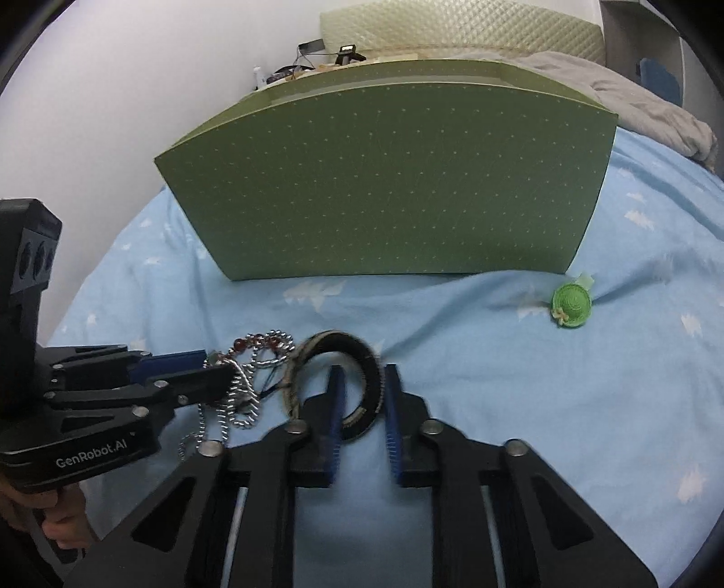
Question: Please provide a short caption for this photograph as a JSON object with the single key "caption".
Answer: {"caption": "Robotic grippers working above a light blue bedspread strewn with small accessories"}

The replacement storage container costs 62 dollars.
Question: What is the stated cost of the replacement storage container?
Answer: The stated cost of the replacement storage container is 62 dollars.

Question: Tell me how far into the scene the small green hat brooch at (571, 305) sits, measured from the camera. I need it in inches.
Answer: Approx. 4.4 inches.

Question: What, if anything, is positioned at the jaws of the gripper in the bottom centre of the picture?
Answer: A dark, ring-shaped object resembling a bangle is at the jaws of the gripper.

Question: Depth to the green dotted box at (385, 190), please. I need it in inches.
Answer: Approx. 4.7 inches.

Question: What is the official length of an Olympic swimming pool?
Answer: An Olympic swimming pool is officially 50 metres long.

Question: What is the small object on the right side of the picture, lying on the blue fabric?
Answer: It is a small green item shaped like a hat.

